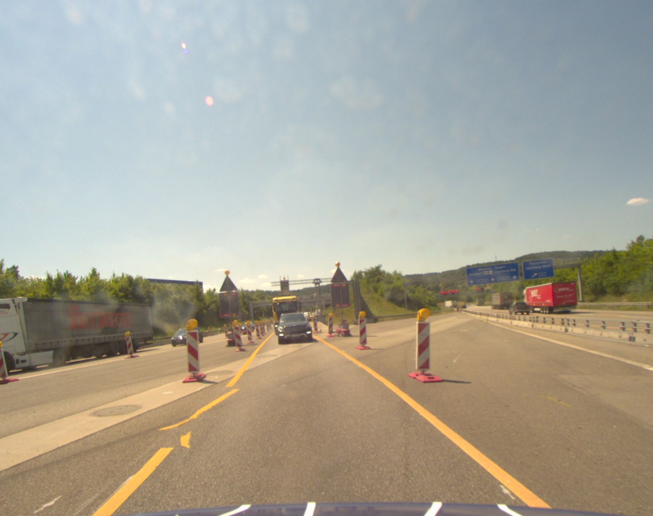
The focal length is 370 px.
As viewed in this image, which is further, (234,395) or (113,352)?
(113,352)

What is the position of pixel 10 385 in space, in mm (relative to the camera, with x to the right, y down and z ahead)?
(-11686, 4660, 12675)

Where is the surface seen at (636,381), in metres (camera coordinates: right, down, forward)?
(6.78, 2.74, 8.10)

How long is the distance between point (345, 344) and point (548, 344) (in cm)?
933

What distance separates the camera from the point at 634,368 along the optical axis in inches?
377

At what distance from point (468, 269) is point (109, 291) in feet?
213

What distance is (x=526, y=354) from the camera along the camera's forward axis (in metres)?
13.1

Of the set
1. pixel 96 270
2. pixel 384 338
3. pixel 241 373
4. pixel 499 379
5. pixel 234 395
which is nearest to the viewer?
pixel 234 395

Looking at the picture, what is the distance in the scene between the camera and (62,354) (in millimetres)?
21118

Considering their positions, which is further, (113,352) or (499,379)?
(113,352)

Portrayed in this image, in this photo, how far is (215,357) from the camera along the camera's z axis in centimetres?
1626

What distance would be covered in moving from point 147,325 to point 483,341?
26695 mm

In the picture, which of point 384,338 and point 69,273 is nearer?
point 384,338

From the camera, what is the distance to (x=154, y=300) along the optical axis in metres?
68.4

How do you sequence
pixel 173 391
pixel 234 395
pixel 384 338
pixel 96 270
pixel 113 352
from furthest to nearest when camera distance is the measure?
pixel 96 270
pixel 113 352
pixel 384 338
pixel 173 391
pixel 234 395

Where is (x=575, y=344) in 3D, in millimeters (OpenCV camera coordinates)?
(10764, 3788, 16146)

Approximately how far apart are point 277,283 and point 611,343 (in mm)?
42726

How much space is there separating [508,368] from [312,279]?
44.1 m

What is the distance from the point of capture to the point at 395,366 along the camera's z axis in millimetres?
11250

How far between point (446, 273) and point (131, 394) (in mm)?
73282

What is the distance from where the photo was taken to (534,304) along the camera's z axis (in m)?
56.1

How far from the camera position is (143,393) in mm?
8372

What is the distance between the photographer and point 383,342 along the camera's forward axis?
795 inches
